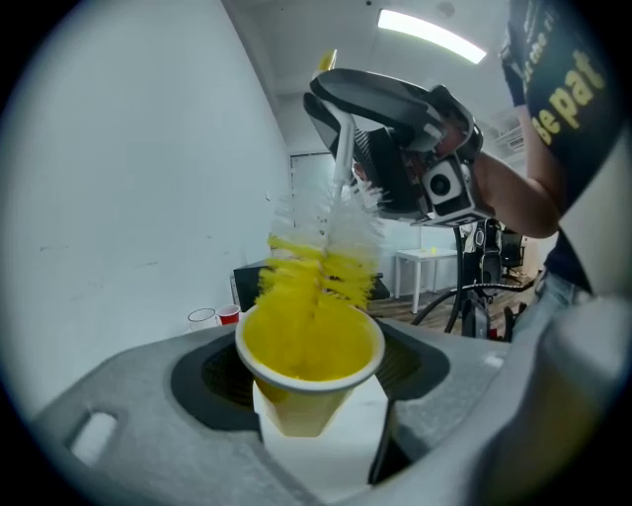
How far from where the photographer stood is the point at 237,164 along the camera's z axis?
0.75 m

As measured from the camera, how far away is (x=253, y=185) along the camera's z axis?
96.8cm

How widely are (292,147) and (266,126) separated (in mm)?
976

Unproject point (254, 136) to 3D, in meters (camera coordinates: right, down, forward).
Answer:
(-0.468, -0.878, 0.924)

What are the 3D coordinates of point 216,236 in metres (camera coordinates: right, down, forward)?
(-0.447, -0.067, 0.600)

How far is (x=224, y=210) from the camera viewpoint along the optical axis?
2.156 ft

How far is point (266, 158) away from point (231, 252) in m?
0.99

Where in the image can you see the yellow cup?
(311, 357)

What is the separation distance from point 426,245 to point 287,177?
244.1 centimetres

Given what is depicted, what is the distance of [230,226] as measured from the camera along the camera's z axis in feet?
2.34

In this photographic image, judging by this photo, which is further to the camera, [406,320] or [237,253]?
[406,320]

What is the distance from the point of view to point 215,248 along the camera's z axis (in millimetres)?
594

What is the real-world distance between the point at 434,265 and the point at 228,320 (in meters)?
2.91

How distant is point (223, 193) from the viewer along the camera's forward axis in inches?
25.35

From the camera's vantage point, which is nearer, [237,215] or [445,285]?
[237,215]

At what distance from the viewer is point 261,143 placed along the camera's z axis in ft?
3.49

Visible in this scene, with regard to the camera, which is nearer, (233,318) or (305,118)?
(233,318)

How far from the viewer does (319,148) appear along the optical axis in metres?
2.02
